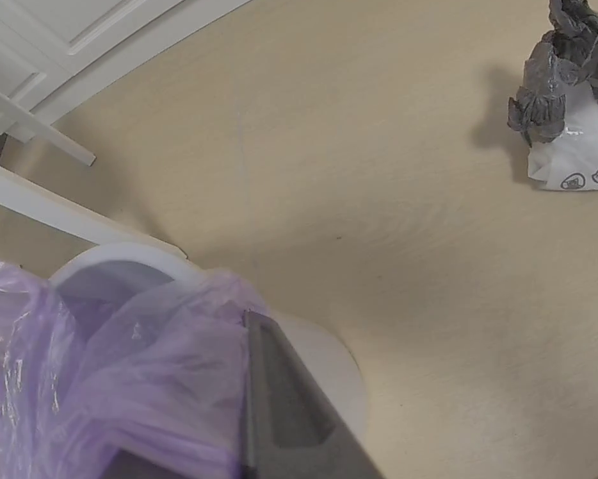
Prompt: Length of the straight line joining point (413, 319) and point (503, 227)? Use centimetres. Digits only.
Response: 12.5

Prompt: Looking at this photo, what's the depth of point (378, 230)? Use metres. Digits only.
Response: 0.369

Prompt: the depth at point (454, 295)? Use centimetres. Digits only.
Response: 32.6

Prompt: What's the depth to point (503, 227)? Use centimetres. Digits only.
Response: 32.0

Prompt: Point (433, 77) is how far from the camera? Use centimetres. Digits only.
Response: 38.2

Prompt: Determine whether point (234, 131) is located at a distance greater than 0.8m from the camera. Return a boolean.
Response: false

